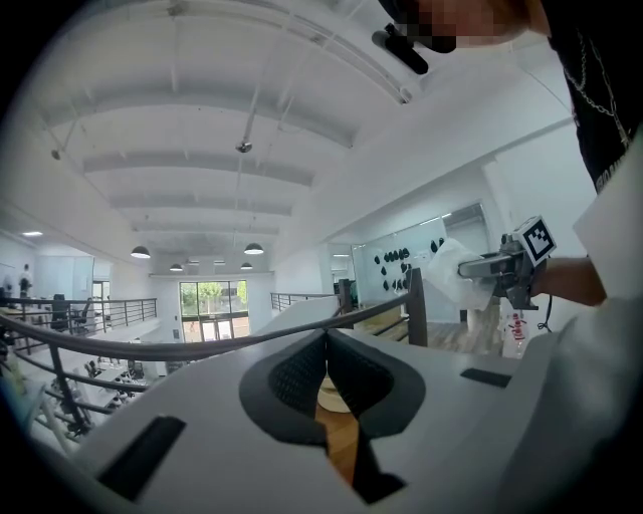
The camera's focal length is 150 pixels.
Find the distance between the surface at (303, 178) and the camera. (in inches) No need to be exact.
134 in
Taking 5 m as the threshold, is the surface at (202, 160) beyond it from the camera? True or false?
False
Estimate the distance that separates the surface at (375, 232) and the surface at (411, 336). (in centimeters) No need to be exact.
291 cm
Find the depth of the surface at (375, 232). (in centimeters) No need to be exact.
384 cm
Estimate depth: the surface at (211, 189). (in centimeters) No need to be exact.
310 cm
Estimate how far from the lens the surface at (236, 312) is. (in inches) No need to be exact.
239 in
